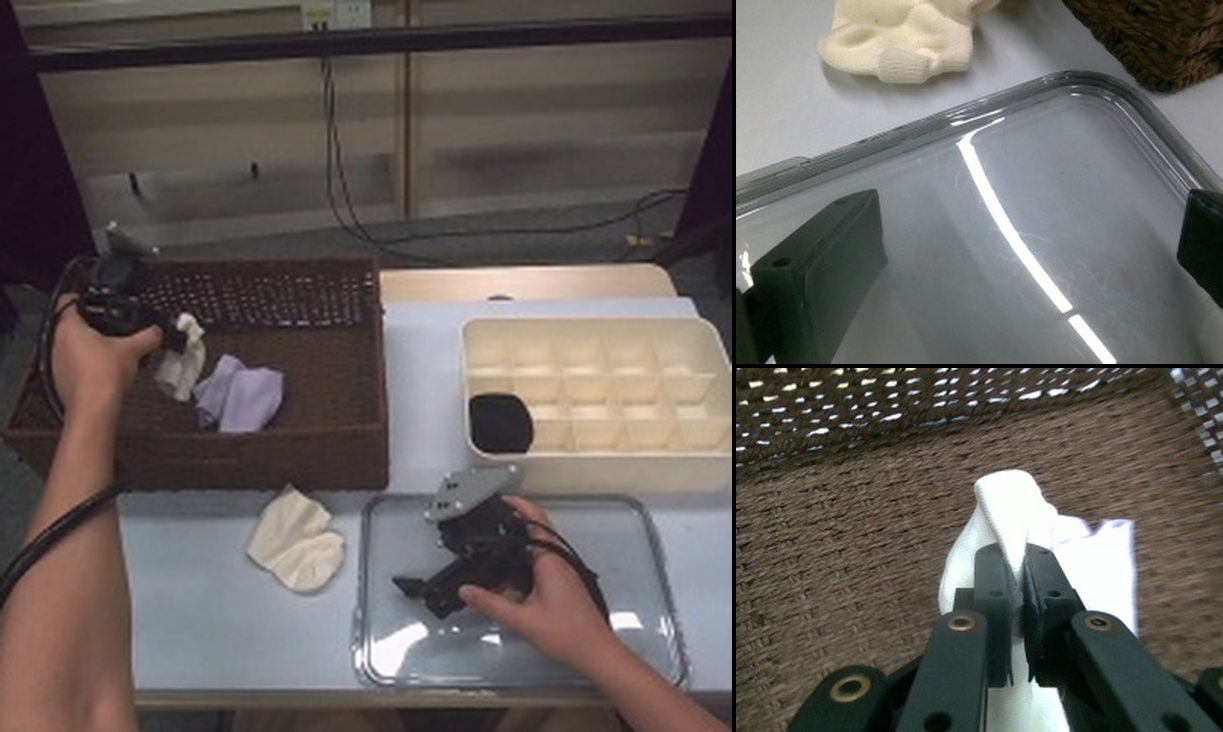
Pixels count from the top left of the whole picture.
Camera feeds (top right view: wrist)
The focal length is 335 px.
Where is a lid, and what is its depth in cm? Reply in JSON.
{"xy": [1044, 177], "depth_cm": 11.9}
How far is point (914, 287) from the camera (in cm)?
10.1
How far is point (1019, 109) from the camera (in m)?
0.133
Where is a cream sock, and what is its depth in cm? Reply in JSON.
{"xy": [896, 39], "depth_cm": 14.1}
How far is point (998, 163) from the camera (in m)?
0.122
